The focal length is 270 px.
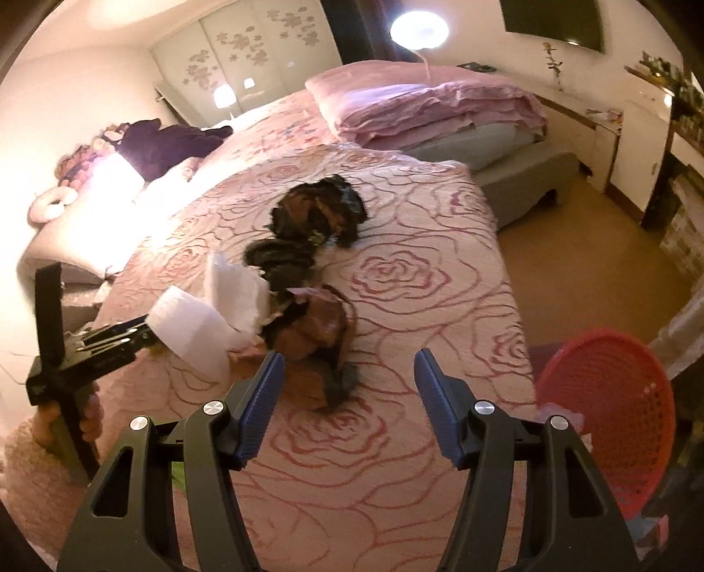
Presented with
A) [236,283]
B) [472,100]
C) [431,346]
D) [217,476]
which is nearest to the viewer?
[217,476]

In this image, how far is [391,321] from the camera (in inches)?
8.03

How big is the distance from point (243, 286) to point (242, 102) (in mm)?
3856

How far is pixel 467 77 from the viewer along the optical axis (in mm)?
763

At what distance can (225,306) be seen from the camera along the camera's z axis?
0.217 m

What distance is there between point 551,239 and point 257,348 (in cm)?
117.4

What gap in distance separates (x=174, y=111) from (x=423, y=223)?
368.9 cm

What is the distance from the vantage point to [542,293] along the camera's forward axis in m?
0.770

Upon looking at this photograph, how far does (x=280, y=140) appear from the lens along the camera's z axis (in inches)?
38.87

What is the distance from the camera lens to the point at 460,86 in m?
0.670

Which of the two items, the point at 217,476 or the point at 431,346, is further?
the point at 431,346

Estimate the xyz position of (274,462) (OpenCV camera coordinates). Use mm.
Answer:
(-52, 121, 157)

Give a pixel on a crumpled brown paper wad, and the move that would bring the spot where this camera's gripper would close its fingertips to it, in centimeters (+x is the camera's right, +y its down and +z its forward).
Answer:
(320, 330), offset (-1.7, -1.3, 2.6)

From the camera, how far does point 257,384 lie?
3.42 inches

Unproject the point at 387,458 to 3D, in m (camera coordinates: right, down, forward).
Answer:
(0.024, 0.106, 0.145)

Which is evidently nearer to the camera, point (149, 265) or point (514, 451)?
point (514, 451)

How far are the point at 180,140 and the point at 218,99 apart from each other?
0.965 meters

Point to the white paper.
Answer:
[193, 325]

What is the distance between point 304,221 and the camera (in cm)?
25.2

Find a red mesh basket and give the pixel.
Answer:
[615,418]
